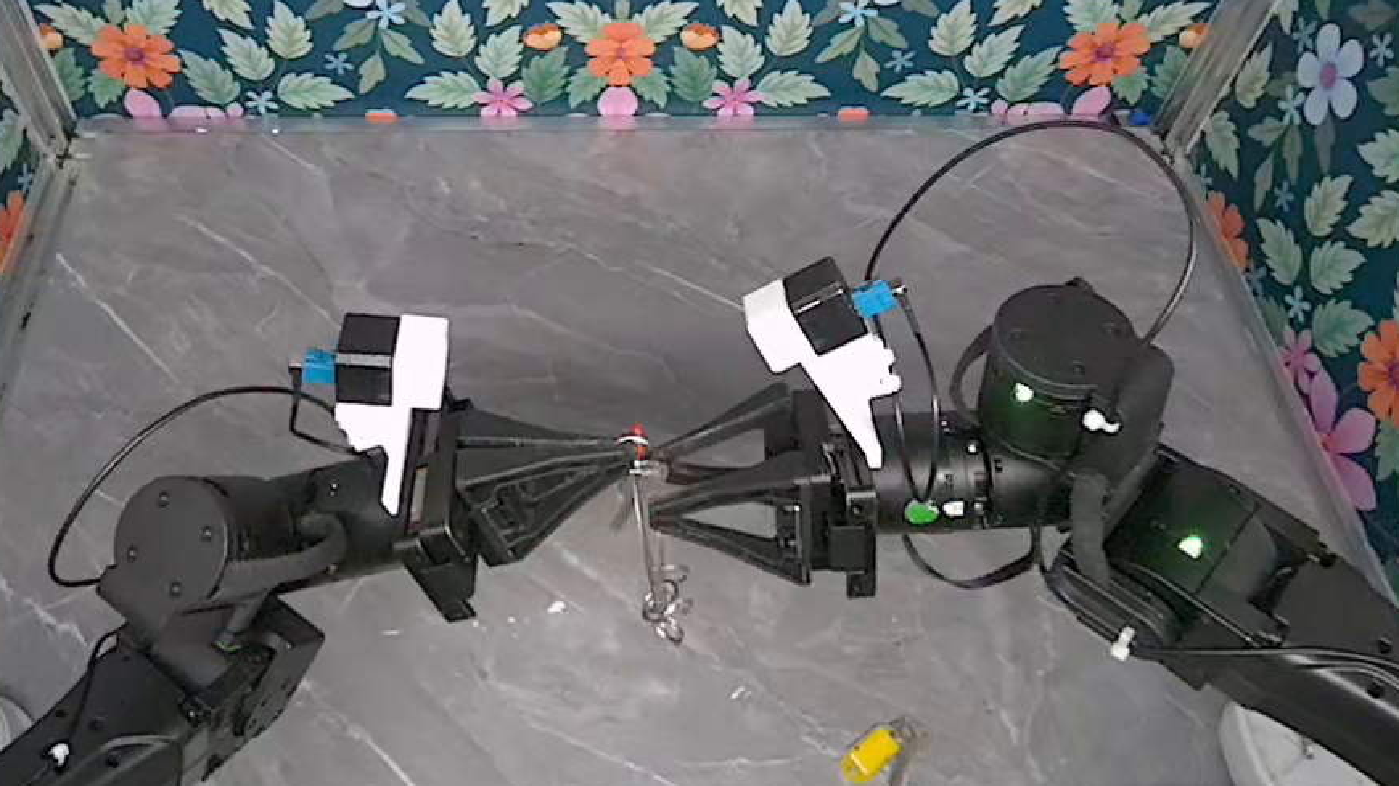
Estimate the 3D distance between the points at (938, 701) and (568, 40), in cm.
68.5
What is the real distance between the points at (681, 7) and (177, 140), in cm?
54.1
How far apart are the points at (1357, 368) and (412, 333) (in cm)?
90.8
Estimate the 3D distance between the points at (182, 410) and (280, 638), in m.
0.163
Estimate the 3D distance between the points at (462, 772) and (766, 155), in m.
0.658
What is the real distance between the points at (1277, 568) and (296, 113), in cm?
100.2
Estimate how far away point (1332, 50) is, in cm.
103.4
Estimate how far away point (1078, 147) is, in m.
1.225
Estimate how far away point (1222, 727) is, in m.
0.836
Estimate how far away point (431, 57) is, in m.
1.202
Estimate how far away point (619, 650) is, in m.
0.888
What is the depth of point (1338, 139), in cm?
103.9
